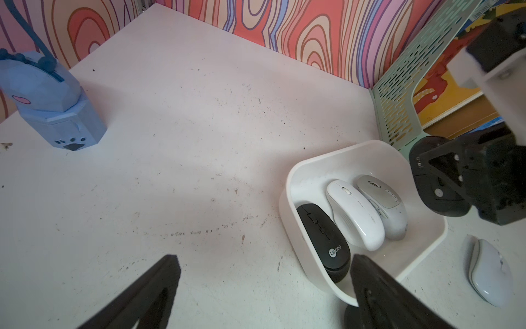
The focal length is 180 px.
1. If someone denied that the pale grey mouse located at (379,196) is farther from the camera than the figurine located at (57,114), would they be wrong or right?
wrong
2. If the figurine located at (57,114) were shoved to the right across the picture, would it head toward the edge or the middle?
the middle
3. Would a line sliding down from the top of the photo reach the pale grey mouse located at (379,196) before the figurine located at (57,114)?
no
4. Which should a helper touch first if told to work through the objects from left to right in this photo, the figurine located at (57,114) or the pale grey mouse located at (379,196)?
the figurine
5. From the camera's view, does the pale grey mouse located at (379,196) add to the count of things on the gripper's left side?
no
